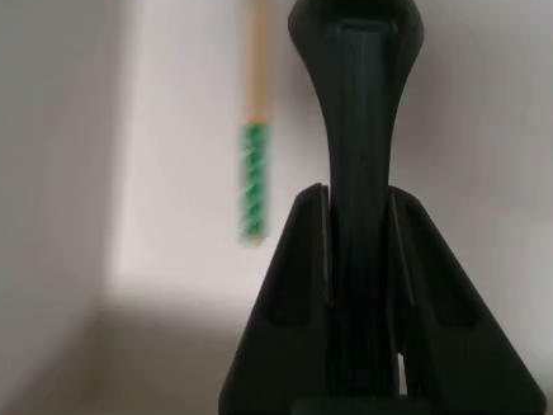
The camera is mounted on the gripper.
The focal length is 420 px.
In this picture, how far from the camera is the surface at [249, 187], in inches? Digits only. 11
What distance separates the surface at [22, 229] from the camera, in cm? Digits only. 23
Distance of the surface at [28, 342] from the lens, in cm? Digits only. 25
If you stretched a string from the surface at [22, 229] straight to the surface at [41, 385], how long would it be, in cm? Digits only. 10
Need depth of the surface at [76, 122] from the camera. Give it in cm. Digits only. 26
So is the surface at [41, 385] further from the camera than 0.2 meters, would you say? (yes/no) yes
